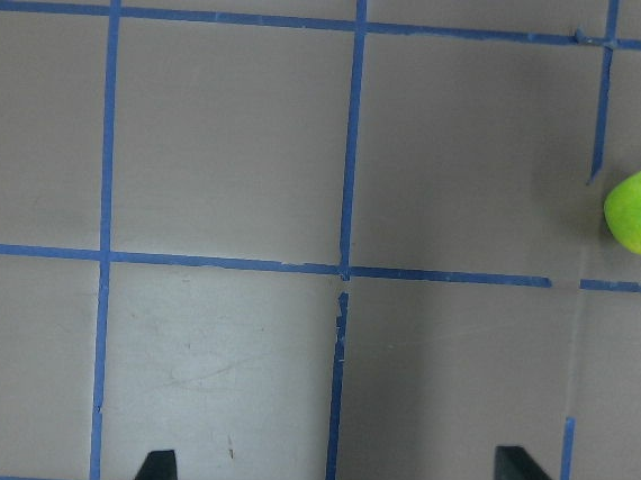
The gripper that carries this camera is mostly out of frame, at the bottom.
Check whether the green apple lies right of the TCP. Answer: yes
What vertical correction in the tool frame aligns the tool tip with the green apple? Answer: 8.5 cm up
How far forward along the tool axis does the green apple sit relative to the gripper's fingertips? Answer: 32.6 cm
